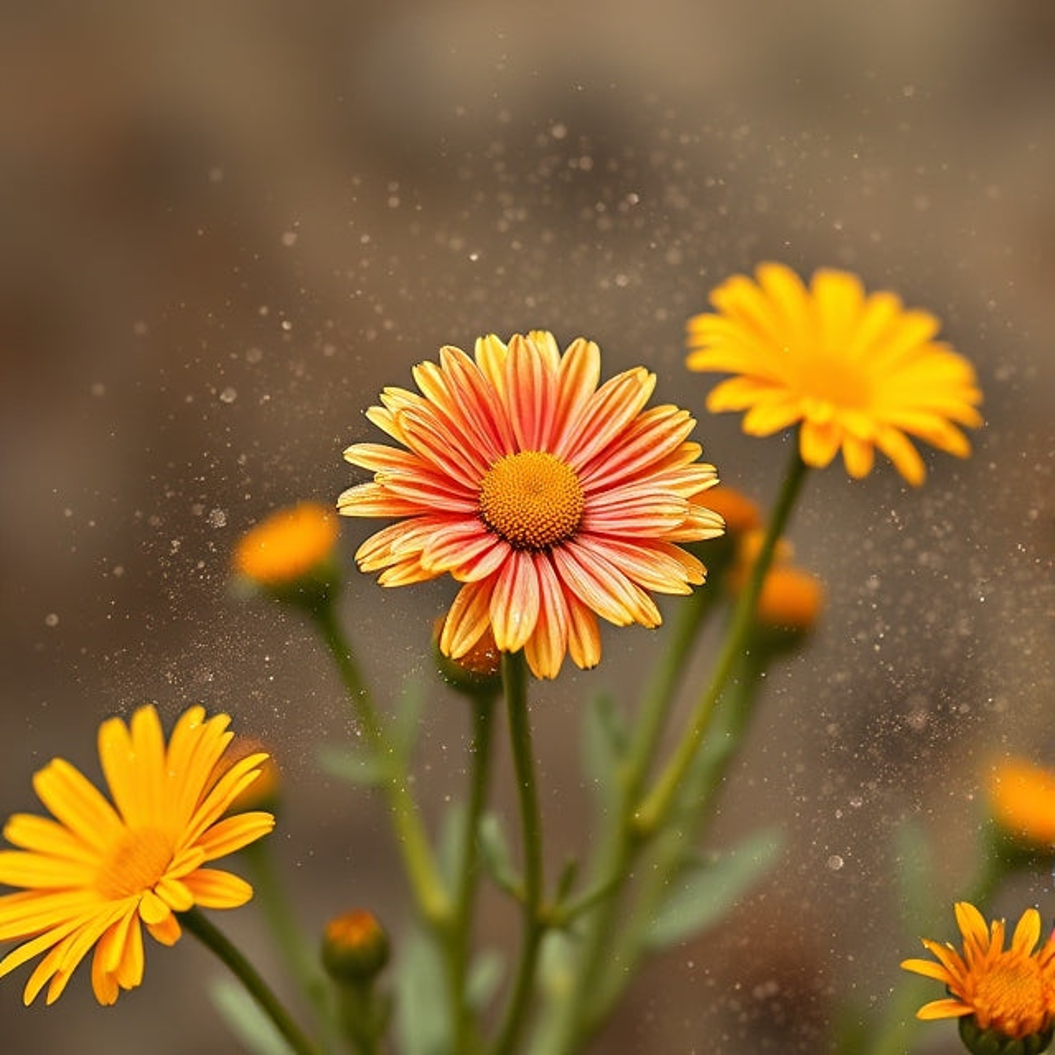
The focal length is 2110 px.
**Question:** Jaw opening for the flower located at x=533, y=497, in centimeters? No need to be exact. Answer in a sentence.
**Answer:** To fit around the flower located at x=533, y=497, the fingers should spread 4 cm.

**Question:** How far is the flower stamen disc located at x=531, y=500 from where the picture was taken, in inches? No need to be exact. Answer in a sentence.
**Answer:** Relative to the camera, the flower stamen disc located at x=531, y=500 sits at a depth of 10 in.

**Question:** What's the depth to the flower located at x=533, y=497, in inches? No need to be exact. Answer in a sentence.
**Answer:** The flower located at x=533, y=497 appears at a camera distance of 10 in.

